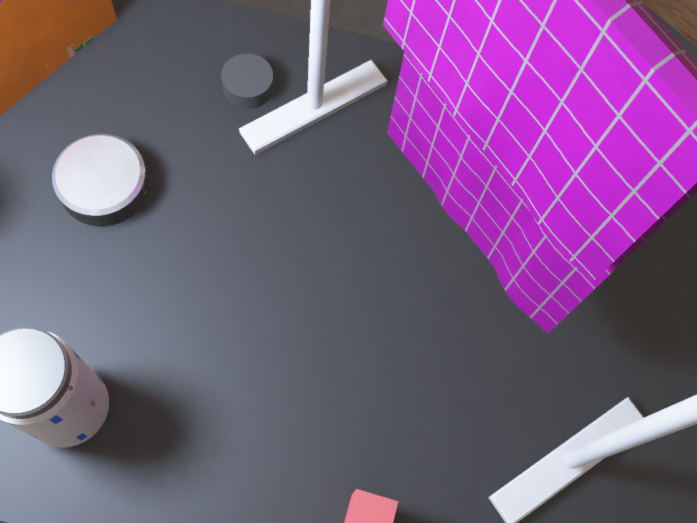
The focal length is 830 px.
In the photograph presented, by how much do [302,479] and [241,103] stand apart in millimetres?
374

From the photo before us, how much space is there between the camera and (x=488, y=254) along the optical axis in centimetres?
70.2

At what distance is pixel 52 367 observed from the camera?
597mm

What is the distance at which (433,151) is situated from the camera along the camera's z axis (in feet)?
2.23

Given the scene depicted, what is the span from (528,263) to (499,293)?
16.3cm

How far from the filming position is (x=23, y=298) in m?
0.76

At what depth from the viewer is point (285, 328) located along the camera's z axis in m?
0.77

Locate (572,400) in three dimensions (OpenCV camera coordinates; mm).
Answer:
(206, 128, 760)

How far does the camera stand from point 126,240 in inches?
30.91

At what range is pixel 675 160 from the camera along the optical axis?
1.272 ft

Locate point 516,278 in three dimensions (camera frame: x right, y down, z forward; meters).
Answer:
(0.136, 0.013, 0.665)

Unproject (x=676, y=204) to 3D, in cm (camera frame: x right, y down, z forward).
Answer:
(17.6, -3.1, 44.1)

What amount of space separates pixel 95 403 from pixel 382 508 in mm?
247

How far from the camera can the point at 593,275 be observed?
50.8 cm

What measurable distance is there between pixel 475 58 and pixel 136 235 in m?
0.42

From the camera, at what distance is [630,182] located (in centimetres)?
42.5
